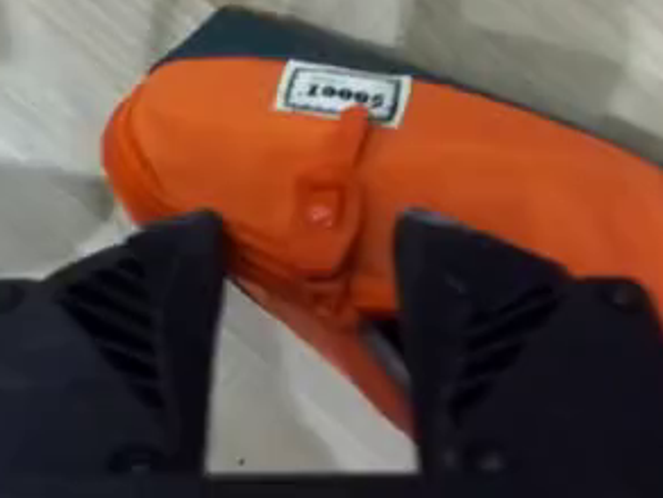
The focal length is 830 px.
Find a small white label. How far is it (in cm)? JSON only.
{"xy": [323, 89], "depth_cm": 25.1}
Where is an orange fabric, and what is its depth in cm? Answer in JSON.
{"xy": [307, 180], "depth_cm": 22.8}
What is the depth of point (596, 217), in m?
0.229
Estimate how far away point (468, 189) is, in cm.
23.1
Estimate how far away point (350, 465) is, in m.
0.331
